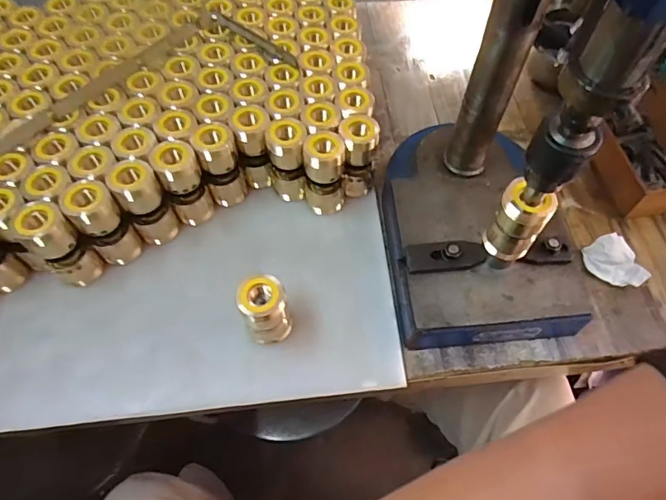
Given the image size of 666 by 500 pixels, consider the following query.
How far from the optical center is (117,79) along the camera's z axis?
0.50 meters

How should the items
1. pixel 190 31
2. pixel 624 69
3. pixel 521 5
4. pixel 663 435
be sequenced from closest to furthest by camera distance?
pixel 663 435
pixel 624 69
pixel 521 5
pixel 190 31

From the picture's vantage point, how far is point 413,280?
1.416 feet

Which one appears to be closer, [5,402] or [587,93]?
[587,93]

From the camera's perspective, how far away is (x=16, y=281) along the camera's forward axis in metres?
0.48

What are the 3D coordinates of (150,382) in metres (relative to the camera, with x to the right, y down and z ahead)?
(-0.165, 0.120, 0.434)

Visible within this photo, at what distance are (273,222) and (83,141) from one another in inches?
7.80

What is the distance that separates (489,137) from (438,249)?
12.8 cm

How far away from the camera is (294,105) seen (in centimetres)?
49.0

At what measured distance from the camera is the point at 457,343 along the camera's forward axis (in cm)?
45.2

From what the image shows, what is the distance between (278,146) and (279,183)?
0.06m

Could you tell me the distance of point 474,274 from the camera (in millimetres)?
433

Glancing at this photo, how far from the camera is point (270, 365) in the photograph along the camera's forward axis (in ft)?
1.47

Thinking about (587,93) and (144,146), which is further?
(144,146)

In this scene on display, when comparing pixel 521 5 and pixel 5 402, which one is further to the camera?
pixel 5 402

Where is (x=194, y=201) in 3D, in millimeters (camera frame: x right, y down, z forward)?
(-142, -50, 491)

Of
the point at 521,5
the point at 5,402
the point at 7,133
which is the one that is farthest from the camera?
the point at 7,133

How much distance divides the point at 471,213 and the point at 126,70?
39.4cm

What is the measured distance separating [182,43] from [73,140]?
16.3cm

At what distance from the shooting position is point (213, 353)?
0.46 m

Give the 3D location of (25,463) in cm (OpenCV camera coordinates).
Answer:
(-63.4, 44.3, 100.1)

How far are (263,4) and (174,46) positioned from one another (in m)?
0.13

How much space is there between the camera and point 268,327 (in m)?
0.42
